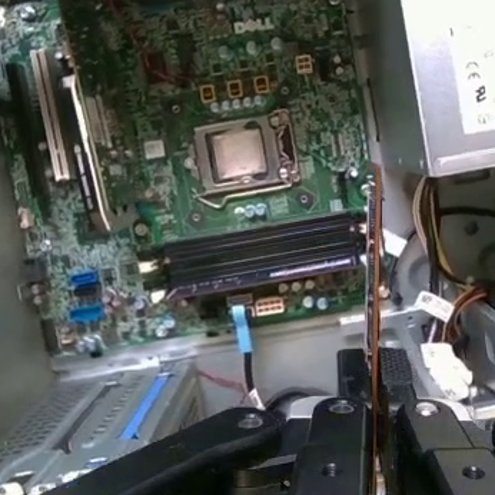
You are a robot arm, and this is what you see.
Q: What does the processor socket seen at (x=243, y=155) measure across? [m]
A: 0.066
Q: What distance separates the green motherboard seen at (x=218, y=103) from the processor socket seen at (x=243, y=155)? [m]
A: 0.039
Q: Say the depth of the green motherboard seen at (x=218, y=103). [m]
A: 0.383
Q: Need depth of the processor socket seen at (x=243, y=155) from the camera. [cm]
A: 38.3
